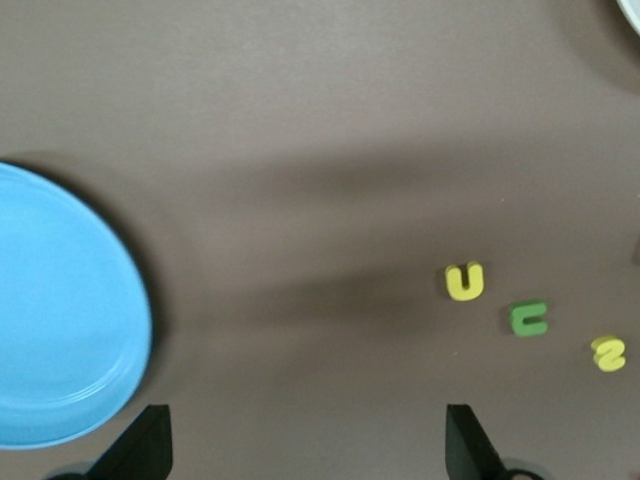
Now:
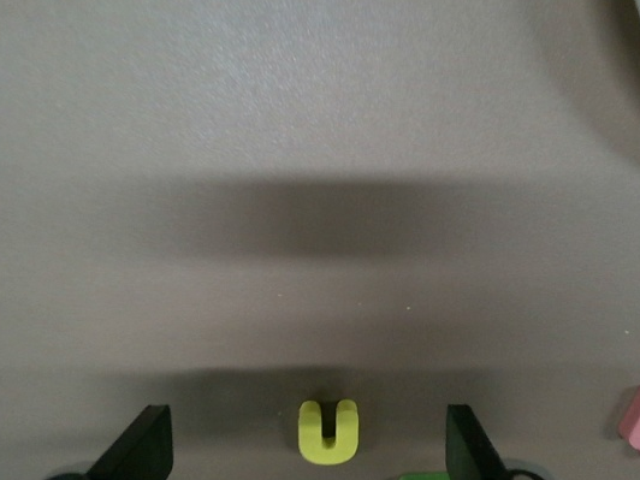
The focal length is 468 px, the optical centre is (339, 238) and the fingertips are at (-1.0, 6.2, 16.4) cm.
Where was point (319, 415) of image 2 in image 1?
[459, 271]
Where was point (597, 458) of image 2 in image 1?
[629, 280]
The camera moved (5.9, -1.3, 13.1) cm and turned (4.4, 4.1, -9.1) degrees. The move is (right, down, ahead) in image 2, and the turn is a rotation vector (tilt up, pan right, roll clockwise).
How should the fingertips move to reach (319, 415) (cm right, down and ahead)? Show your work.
Match in image 1: (459, 271)
Lens distortion: small
With the camera's turn undone = (459, 271) rotated by (-4.4, -4.1, 9.1) degrees = (416, 322)
Disparity in x = 416 − 319 = 97 px
Pixels from centre = 416 − 339 = 77 px
Depth = (focal length × move right − pixels from centre × move ahead) ÷ disparity = (468 × 5.9 − 77 × 13.1) ÷ 97 = (2761.2 − 1008.7) ÷ 97 = 1752.5 ÷ 97 = 18.1 cm
Right of the camera = (x − centre x) × depth ÷ focal length = (319 − 339) × 18.1 ÷ 468 = -0.8 cm
Down from the camera = (y − centre y) × depth ÷ focal length = (415 − 238) × 18.1 ÷ 468 = 6.8 cm
From the fingertips = (right, down, depth) − fingertips = (-0.8, 6.8, 18.1) − (-1.0, 6.2, 16.4) = (0.2, 0.6, 1.7) cm
Is that point where the fingertips would close? no
